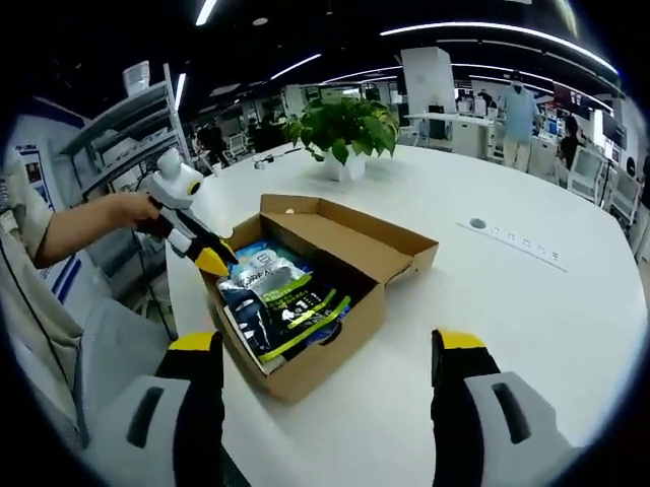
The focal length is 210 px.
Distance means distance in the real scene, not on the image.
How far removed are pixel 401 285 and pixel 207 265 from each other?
0.281 metres

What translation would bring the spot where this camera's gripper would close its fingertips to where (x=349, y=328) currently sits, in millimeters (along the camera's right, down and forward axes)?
(12, 31, 69)

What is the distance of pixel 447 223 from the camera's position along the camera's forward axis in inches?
16.35

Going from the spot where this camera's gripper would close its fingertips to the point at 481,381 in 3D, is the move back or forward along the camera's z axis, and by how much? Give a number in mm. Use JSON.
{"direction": "back", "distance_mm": 82}

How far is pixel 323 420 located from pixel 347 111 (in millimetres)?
675

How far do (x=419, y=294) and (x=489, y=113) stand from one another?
543.6 cm

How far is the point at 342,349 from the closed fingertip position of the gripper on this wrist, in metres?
0.097

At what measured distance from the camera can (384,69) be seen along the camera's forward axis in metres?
4.412

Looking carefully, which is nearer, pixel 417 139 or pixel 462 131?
pixel 462 131

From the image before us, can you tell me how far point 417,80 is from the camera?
3.907 meters

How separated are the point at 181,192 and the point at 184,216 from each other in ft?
0.176

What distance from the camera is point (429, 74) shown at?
3624 millimetres

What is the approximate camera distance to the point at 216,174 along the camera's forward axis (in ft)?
4.310

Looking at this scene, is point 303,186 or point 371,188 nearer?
point 371,188

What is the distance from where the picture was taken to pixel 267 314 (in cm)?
23.2

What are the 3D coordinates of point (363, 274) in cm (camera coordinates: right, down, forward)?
(4.1, 3.8, 23.2)

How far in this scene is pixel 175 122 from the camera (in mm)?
1458

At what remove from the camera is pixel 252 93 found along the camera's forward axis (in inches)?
193.88

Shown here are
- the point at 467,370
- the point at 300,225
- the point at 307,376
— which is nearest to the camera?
the point at 467,370

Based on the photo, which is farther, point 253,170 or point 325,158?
point 253,170

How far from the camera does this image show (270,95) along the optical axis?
5.092 m

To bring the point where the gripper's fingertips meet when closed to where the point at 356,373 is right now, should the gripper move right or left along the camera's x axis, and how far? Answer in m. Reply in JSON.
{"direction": "right", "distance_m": 0.025}

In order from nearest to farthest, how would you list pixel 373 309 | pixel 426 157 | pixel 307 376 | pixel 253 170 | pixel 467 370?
pixel 467 370 < pixel 307 376 < pixel 373 309 < pixel 426 157 < pixel 253 170

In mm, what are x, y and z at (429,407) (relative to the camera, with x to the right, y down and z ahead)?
(112, 183, 159)

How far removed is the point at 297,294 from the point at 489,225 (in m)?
0.430

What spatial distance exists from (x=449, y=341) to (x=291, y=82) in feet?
22.417

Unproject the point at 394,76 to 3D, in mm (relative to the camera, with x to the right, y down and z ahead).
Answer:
(1878, -4497, 4411)
